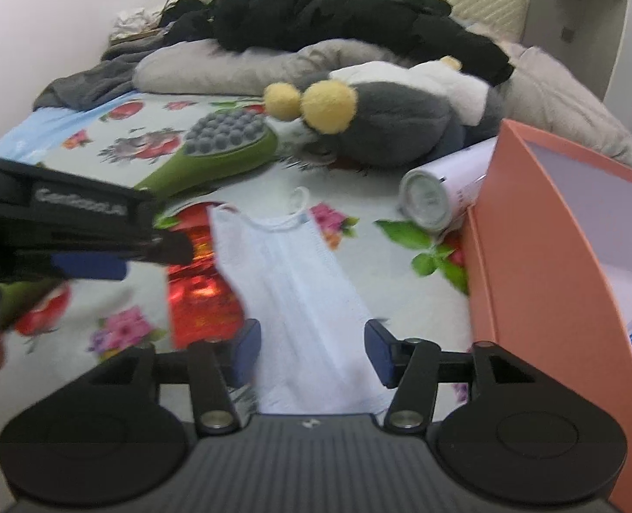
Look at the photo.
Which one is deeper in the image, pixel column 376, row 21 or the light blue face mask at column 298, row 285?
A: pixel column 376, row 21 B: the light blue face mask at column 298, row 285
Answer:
A
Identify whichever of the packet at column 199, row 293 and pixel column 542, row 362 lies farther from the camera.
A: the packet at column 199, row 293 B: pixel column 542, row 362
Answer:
A
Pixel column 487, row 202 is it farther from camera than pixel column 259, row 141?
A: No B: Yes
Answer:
A
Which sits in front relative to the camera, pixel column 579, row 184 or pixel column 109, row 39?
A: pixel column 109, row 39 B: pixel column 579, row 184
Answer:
B
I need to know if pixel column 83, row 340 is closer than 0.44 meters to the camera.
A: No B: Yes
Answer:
B
